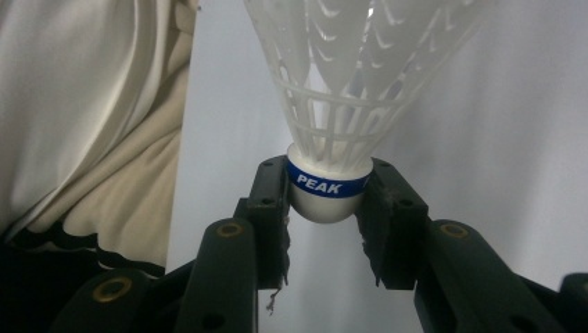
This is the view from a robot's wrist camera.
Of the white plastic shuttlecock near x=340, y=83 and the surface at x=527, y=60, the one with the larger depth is the surface at x=527, y=60.
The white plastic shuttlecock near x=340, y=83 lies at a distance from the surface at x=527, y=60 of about 17 centimeters.
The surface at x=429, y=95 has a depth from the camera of 17 centimeters.
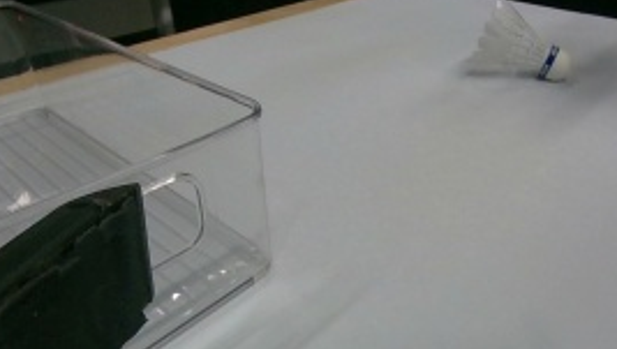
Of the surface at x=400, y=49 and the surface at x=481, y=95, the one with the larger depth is the surface at x=400, y=49.
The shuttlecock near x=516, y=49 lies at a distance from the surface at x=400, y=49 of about 11 centimeters.
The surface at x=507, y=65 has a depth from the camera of 42 centimeters.
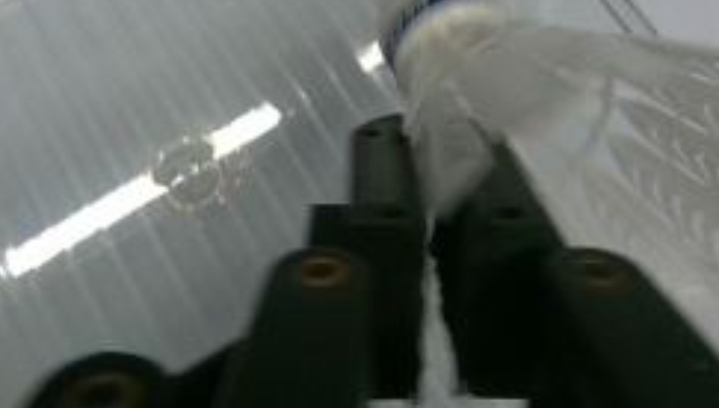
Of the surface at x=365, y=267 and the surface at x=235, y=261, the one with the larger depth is the surface at x=235, y=261.
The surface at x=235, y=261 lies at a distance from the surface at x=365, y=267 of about 10 centimeters.
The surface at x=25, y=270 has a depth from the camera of 16 centimeters.
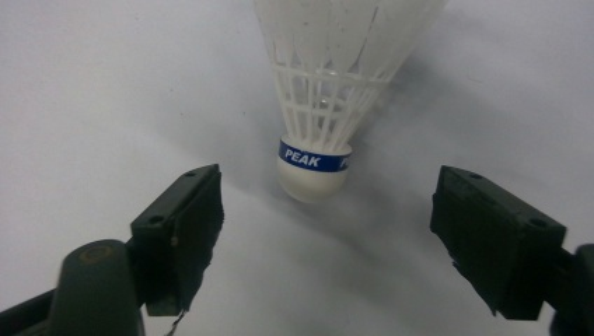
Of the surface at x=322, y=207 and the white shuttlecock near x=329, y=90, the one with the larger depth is the surface at x=322, y=207.
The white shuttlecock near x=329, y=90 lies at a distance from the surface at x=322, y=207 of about 6 centimeters.
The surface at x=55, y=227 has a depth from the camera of 14 centimeters.
